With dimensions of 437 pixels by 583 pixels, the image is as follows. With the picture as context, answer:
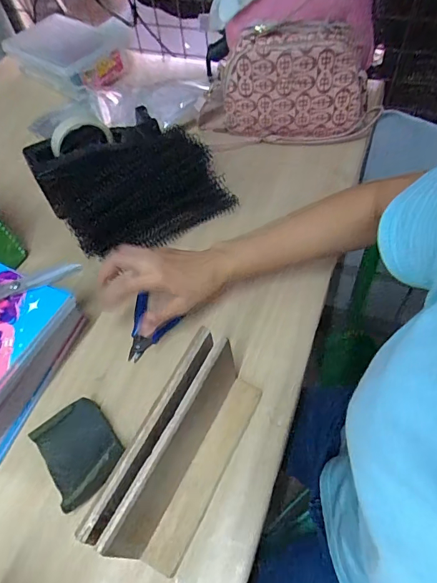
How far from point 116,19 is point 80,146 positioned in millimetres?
526

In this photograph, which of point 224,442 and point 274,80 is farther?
point 274,80

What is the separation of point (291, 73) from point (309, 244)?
0.322 metres

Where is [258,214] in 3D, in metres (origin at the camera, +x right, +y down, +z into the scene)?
(0.064, -0.125, 0.667)

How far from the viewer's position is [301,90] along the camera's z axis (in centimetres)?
66.6

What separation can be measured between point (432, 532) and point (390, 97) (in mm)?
924

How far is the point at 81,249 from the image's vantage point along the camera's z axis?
60.5 centimetres

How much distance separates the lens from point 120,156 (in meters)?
0.625

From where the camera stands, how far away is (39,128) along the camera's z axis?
0.861m

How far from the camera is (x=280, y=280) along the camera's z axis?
53.9cm

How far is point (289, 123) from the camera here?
716 millimetres

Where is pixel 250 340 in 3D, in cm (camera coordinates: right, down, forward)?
(3.9, 6.1, 51.5)

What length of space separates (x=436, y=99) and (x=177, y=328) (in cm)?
84.4

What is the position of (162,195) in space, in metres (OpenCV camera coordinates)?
(-0.084, -0.145, 0.618)

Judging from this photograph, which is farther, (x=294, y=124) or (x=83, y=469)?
(x=294, y=124)

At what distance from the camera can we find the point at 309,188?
722 millimetres

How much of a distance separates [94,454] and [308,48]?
2.072 feet

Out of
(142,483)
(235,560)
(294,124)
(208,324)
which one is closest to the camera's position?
(142,483)

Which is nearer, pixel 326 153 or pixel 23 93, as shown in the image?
pixel 326 153

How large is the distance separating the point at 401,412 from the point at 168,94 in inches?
29.27

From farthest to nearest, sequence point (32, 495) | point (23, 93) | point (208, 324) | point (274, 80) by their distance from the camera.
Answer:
1. point (23, 93)
2. point (274, 80)
3. point (208, 324)
4. point (32, 495)

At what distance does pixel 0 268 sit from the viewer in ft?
1.586

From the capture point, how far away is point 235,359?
1.626ft
